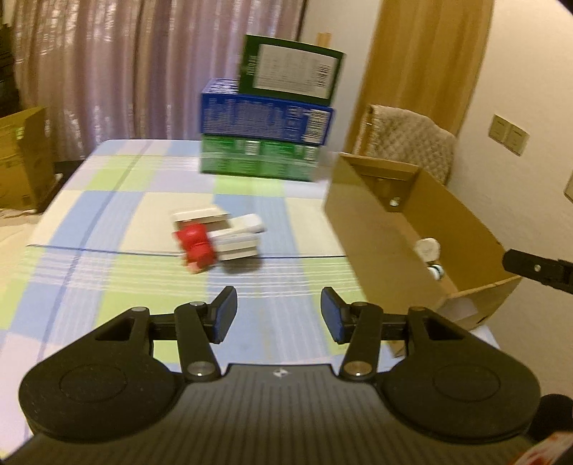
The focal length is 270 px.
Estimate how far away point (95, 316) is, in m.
0.268
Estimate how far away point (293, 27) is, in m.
1.158
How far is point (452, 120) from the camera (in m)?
0.820
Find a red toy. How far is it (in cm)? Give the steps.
Location: (200, 254)
Edge pixels: (187, 225), (205, 268)
Size in the image = sqrt((205 - 187)**2 + (268 - 225)**2) = 47 px
Actual size ~ 6.8 cm
Depth = focal length * actual size / size in the image = 270 * 6.8 / 47 = 39.1 cm
